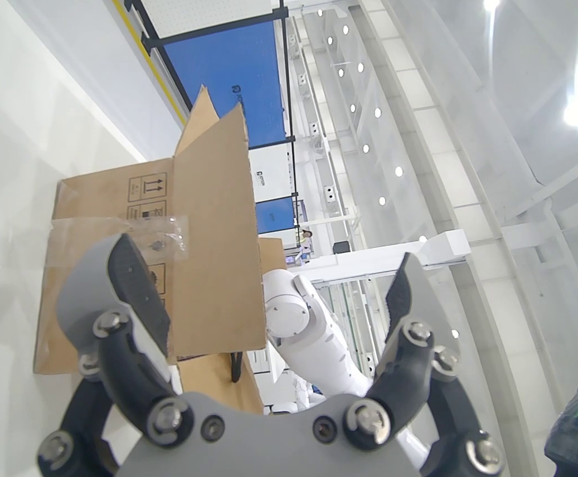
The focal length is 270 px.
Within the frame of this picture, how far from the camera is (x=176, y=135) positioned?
7.931 ft

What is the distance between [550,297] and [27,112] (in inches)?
221.69

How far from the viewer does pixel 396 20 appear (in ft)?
18.514

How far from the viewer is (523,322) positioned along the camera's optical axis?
4087mm

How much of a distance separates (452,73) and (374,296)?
4.976 metres

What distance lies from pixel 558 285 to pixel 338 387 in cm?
507.0

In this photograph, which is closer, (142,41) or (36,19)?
(36,19)

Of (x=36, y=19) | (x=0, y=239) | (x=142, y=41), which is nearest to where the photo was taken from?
(x=0, y=239)

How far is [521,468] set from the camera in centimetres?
386.3

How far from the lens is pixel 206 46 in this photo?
2105 millimetres

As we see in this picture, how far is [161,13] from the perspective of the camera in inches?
71.96

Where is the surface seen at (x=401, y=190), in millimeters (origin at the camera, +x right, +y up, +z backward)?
(2420, 1026, -5932)

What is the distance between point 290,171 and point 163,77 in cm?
194.4

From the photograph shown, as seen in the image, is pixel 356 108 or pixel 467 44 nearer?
pixel 467 44

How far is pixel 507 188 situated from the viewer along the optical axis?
428.3 centimetres

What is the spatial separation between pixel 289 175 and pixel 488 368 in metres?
4.576

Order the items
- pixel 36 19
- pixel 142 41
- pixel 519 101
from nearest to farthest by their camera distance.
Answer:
pixel 36 19, pixel 142 41, pixel 519 101

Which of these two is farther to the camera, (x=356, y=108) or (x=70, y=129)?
(x=356, y=108)

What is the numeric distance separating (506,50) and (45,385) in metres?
5.711

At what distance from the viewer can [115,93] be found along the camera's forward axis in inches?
59.21

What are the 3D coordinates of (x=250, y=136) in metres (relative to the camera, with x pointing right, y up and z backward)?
(-0.443, 1.184, -3.075)

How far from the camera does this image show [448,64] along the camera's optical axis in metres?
4.800

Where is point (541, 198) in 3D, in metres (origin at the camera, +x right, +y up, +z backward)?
(3.542, 0.559, -3.776)
